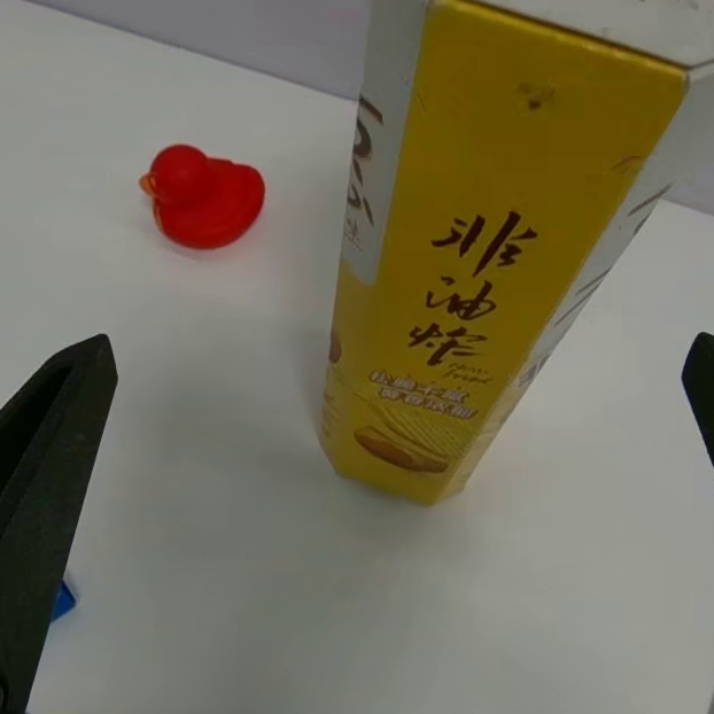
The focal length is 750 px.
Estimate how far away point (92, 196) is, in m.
0.356
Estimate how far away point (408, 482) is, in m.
0.275
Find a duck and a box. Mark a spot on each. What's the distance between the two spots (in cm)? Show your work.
Duck: pixel (207, 202), depth ≈ 32.8 cm
Box: pixel (488, 202), depth ≈ 13.6 cm
Offset in the image plane ≈ 9.7 cm
Depth offset = 32.8 - 13.6 = 19.2 cm
Total distance = √(offset in the image plane² + depth offset²) = √(9.7² + 19.2²) = 21.5 cm
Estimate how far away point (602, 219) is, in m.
0.129
